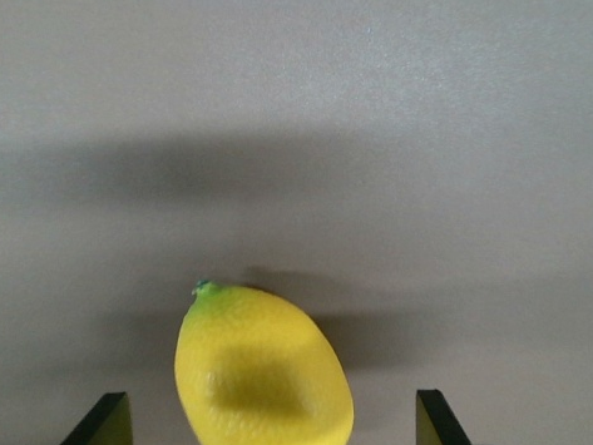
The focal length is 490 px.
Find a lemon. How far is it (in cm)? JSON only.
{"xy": [260, 376], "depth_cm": 18.0}
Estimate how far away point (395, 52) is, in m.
0.203
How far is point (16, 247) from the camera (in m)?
0.221
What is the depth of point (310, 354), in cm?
19.3
